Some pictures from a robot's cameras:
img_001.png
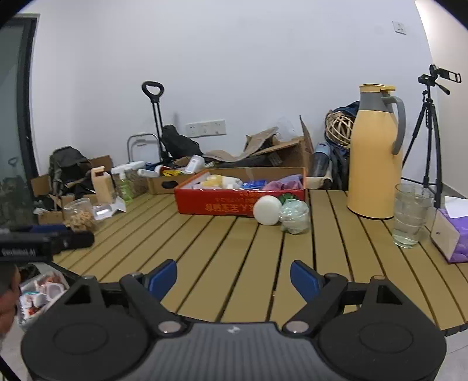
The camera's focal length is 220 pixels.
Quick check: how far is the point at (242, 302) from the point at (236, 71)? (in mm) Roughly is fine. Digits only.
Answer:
1228
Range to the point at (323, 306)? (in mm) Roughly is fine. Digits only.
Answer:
67
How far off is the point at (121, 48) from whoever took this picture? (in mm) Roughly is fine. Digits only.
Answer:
1125
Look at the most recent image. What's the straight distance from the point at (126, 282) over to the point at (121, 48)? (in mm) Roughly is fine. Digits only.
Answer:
1823
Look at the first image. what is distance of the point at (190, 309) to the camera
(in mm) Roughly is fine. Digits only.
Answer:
269
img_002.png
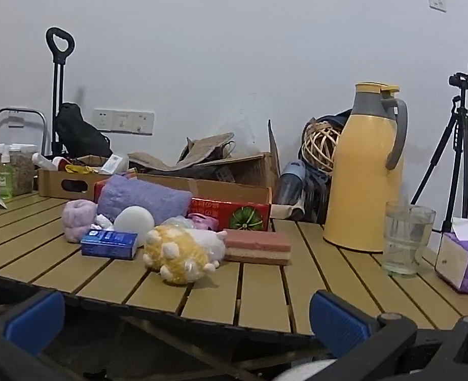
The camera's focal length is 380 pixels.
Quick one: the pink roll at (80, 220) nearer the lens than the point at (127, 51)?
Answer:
Yep.
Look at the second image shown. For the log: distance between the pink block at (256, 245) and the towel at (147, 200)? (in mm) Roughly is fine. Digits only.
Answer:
186
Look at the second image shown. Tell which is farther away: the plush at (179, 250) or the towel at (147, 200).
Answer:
towel
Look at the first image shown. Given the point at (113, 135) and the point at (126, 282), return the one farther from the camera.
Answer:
point at (113, 135)
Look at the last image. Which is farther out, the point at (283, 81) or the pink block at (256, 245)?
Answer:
point at (283, 81)
